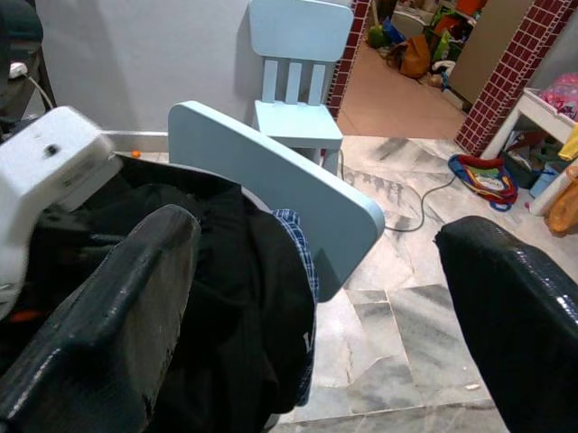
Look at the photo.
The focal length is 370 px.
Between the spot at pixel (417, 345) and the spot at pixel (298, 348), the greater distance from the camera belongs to the spot at pixel (417, 345).
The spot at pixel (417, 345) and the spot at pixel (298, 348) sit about 86.4 centimetres from each other.
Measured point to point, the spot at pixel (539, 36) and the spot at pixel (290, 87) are 115.6 centimetres apart.
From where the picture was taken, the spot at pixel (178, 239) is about 8.3 centimetres away.
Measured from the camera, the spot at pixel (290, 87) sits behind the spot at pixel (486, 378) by 130.1 centimetres.
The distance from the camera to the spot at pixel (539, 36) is 161.4 centimetres.
